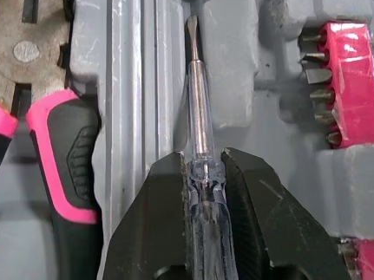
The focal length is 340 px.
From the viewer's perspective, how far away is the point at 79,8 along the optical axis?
0.12 m

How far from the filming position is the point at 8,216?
0.359 feet

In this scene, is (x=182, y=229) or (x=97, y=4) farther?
(x=97, y=4)

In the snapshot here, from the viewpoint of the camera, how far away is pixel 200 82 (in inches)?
4.45

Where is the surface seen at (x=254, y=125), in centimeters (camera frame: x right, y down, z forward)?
(2.4, -0.5, 12.4)

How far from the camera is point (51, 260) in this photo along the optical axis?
0.11 m

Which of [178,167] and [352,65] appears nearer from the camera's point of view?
[178,167]

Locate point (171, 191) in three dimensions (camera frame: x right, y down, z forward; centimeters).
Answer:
(-0.3, 1.1, 7.6)

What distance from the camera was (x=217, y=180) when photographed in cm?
9.6

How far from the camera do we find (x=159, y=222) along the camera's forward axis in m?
0.07

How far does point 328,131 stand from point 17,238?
0.11 meters

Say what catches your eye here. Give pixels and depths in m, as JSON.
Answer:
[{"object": "slim screwdriver", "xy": [194, 102], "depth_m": 0.111}, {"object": "pliers", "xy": [26, 51], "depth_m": 0.108}]

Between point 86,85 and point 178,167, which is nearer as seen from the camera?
point 178,167

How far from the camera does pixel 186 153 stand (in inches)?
4.44

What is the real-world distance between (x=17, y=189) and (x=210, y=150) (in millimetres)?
66

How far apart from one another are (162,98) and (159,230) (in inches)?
2.24

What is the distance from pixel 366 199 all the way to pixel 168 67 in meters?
0.08

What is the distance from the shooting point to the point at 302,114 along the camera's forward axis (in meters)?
0.13
